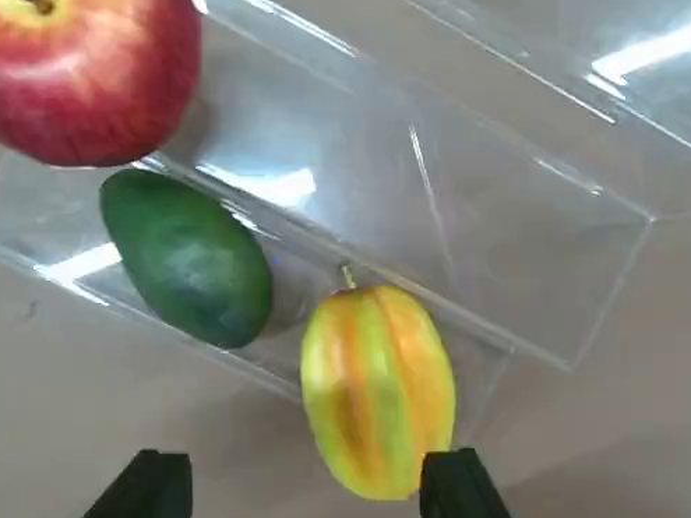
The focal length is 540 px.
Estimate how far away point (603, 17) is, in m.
0.321
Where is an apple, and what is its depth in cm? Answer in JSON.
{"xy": [66, 52], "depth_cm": 14.4}
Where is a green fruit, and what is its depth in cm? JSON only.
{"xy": [196, 265], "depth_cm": 22.9}
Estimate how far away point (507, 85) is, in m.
0.319
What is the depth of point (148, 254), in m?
0.229
